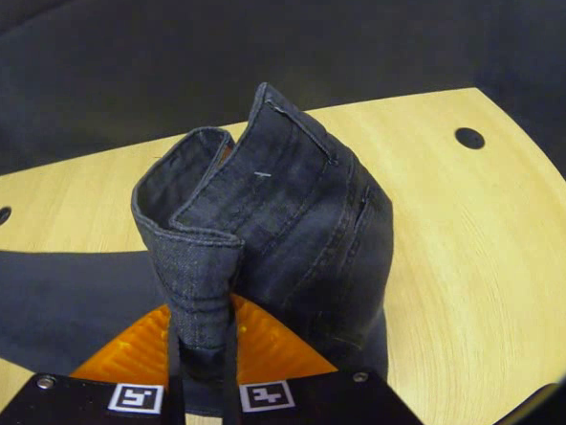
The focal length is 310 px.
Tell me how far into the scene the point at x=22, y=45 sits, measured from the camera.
9.8 inches
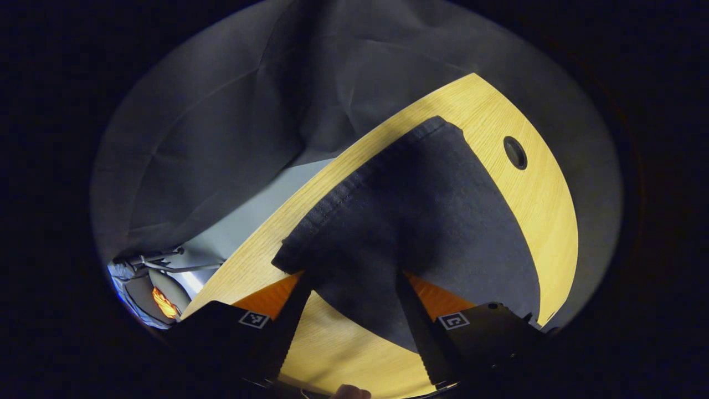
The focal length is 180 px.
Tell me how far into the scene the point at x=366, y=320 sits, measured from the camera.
5.0 inches
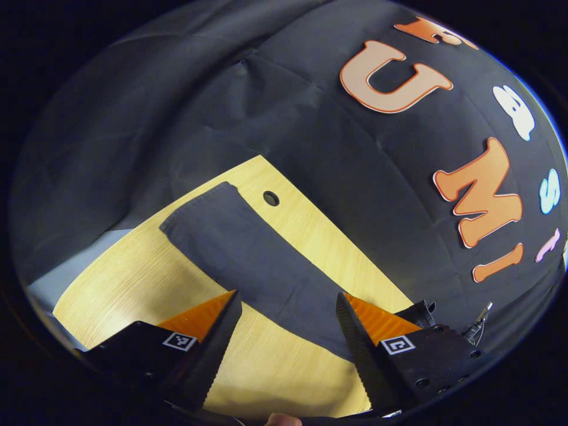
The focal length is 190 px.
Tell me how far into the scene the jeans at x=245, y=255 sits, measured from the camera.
14.5 inches
